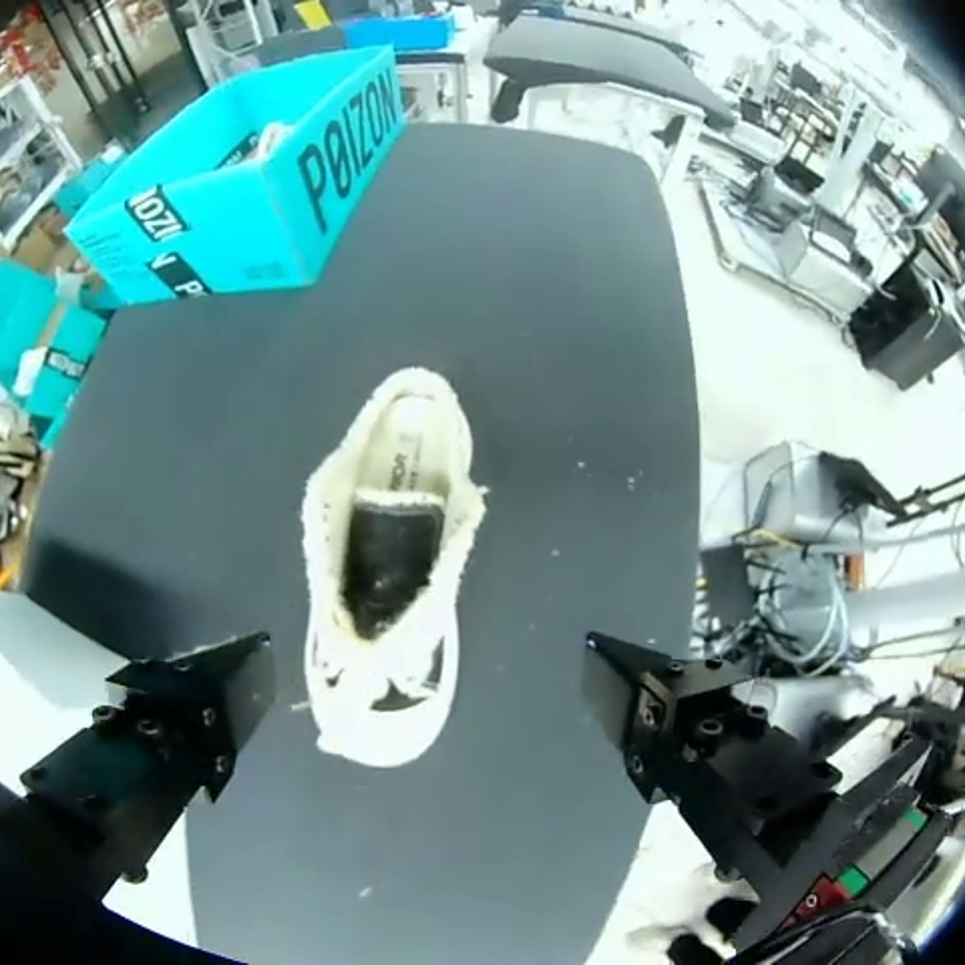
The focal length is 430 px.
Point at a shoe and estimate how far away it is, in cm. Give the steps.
Position in the image: (395, 507)
Opposite edges: (304, 552), (458, 577)
Size in the image = sqrt((458 - 304)**2 + (577 - 552)**2) = 156 px
Physical size ~ 7.9 cm
Depth = focal length * physical size / size in the image = 430 * 7.9 / 156 = 21.8 cm
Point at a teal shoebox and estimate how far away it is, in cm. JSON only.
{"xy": [194, 220], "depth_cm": 28.5}
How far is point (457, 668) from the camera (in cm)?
27.4
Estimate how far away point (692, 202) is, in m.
1.358
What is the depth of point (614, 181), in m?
0.410
